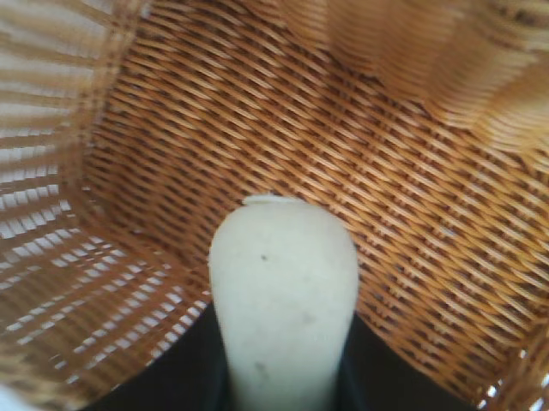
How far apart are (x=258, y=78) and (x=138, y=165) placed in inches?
2.81

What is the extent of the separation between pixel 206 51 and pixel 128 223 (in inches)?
3.56

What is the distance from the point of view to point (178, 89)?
205mm

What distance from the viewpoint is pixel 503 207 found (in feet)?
0.594

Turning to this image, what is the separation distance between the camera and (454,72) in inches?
6.03

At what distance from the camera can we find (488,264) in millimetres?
182

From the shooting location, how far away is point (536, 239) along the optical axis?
0.180 m

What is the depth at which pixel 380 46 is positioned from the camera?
16.6cm

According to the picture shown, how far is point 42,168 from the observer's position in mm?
206

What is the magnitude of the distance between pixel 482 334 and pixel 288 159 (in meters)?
0.111

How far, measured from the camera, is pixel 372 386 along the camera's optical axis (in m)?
0.083

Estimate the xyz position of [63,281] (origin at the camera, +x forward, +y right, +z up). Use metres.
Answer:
(0.183, -0.088, -0.035)

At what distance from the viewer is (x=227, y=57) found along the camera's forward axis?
0.652 ft

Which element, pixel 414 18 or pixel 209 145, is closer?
pixel 414 18

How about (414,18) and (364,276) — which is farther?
(364,276)

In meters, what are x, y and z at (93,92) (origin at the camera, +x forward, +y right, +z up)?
(0.206, -0.086, 0.048)

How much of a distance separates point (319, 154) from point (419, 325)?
0.284 ft

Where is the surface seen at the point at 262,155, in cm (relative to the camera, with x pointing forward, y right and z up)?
(19.8, -0.6, 1.8)

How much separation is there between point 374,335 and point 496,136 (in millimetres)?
114

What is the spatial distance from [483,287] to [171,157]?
5.85 inches

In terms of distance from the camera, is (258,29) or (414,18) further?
(258,29)
